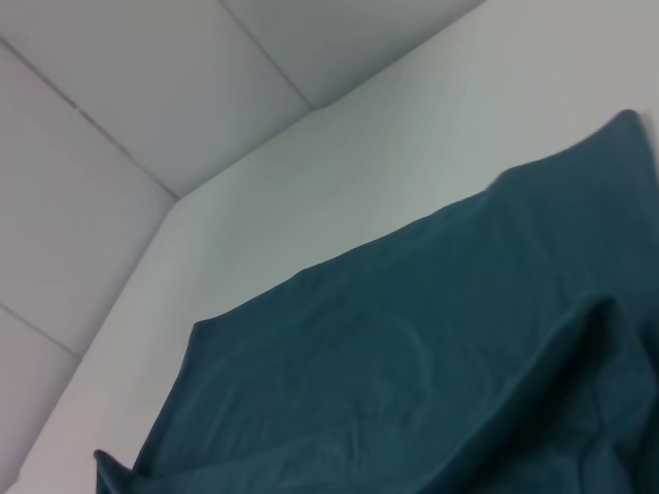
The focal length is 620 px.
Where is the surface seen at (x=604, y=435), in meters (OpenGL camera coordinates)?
(0.138, -0.095, -0.323)

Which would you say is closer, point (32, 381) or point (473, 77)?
point (473, 77)

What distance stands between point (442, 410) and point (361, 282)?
0.192 meters

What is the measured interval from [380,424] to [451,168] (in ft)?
0.915

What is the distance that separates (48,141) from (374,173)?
0.648 metres

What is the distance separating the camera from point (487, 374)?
1.324 feet

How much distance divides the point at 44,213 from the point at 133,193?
182 mm

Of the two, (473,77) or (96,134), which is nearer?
(473,77)

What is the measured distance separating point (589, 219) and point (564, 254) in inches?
1.25

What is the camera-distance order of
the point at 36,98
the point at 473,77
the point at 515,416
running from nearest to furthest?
the point at 515,416 → the point at 473,77 → the point at 36,98

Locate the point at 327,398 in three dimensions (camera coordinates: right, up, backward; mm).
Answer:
(-6, -119, -501)

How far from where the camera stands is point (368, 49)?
36.80 inches

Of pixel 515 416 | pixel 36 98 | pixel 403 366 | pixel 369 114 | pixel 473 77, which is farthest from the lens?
pixel 36 98

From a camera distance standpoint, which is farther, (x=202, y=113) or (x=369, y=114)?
(x=202, y=113)

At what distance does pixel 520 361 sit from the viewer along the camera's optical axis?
0.392m

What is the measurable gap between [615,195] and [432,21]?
534 mm

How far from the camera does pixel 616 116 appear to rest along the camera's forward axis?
0.491 meters

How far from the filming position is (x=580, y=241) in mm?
428

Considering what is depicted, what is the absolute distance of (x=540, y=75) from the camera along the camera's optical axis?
0.618 meters

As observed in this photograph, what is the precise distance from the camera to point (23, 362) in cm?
95.6

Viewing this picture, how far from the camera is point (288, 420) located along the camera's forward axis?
516mm

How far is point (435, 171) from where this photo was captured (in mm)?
630

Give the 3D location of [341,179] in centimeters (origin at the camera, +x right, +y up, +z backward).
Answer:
(0.8, 8.8, -77.7)
